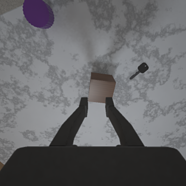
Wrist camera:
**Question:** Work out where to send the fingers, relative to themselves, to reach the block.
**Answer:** right: 0.9 cm / up: 0.4 cm / forward: 5.4 cm

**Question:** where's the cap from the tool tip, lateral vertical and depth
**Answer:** left: 10.0 cm / up: 13.2 cm / forward: 7.5 cm

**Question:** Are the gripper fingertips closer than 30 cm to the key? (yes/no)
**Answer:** yes

